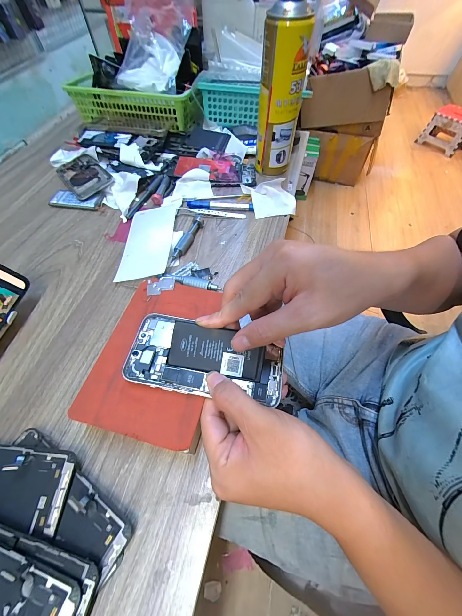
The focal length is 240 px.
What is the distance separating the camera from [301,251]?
0.612 ft

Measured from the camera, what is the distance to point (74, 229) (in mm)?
397

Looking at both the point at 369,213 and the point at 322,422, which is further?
the point at 369,213

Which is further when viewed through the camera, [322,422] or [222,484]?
[322,422]

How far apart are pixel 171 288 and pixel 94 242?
19.0 cm

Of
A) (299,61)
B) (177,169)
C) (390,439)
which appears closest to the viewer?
(390,439)

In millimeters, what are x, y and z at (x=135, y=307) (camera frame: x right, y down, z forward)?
(-108, 0, 275)

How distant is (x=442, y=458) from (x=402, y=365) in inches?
5.65

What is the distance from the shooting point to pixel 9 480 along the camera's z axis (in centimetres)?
21.5

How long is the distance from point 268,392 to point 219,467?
2.83 inches

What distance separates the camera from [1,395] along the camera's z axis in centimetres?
26.3

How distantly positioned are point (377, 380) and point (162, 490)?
33.3 cm

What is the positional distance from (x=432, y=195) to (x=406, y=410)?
1898mm

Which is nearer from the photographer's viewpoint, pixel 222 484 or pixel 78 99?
pixel 222 484

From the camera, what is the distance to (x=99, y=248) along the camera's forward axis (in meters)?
0.375

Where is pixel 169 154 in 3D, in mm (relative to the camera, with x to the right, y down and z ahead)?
(-122, -304, 486)

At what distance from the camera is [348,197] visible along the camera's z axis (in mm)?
1587

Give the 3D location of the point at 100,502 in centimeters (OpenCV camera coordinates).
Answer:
(-11.0, 16.3, 20.6)

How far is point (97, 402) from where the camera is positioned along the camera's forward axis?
21.9 centimetres

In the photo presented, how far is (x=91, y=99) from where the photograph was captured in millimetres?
528

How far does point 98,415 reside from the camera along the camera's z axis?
0.214 metres

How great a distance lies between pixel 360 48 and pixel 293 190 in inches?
56.41

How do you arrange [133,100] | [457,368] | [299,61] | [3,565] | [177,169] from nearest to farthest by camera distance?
[3,565] < [457,368] < [299,61] < [177,169] < [133,100]
